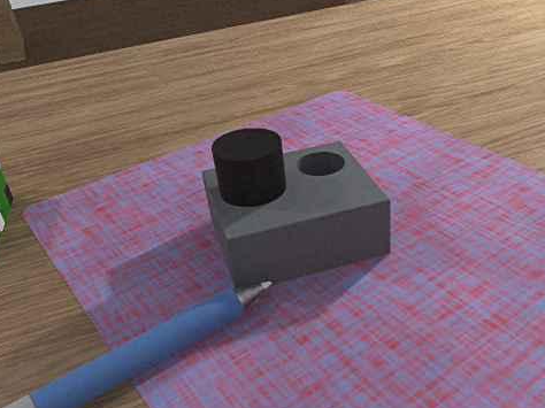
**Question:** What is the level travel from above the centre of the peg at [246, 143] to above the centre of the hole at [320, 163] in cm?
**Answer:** 4.7

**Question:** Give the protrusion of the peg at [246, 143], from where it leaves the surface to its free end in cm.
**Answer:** 2.9

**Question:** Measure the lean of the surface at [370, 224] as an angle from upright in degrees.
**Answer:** 0

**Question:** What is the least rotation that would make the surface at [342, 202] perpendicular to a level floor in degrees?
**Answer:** 90

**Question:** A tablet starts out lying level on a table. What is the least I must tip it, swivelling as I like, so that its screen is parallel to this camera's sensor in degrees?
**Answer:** 57

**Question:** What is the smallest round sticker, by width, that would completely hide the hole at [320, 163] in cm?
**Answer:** 3.0

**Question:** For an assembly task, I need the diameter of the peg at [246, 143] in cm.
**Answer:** 3.9

